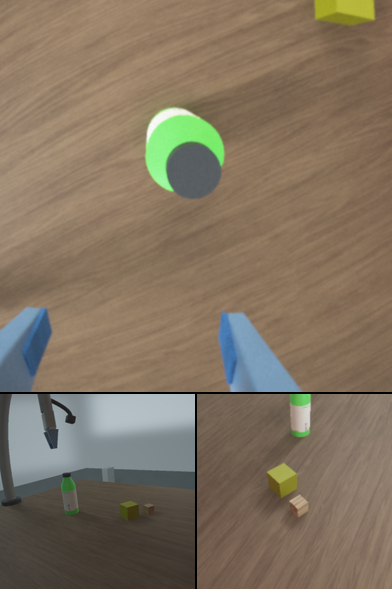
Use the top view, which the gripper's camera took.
Input: Which is the more distant of pixel (x=172, y=233) and pixel (x=29, y=13)?
Output: Pixel (x=172, y=233) is further away.
Input: What's the depth of the bottle at (x=187, y=158) in this frame? Give it in millimetres.
Output: Approximately 175 mm.
Input: What's the camera's distance to pixel (x=367, y=311)? Give it in millimetres.
Output: Pixel (x=367, y=311) sits about 437 mm away.
Input: Compute the norm of the vector from the bottle at (x=187, y=158) to pixel (x=367, y=311). Give it in millimetres.
Output: About 420 mm, straight-line.
Input: which one closer to camera, pixel (x=140, y=244) or pixel (x=355, y=365)?
Output: Pretty sure it's pixel (x=140, y=244).
Input: Checking: how far is pixel (x=69, y=335) from my camera right now? Give it in millimetres.
Output: Estimated at 382 mm.
Input: I'd like to know the distance between pixel (x=140, y=244) and pixel (x=355, y=365). Give it in millimetres.
Output: Close to 432 mm.
Input: Give me the range from the camera to pixel (x=387, y=365). Give it in millimetres.
Output: About 498 mm.
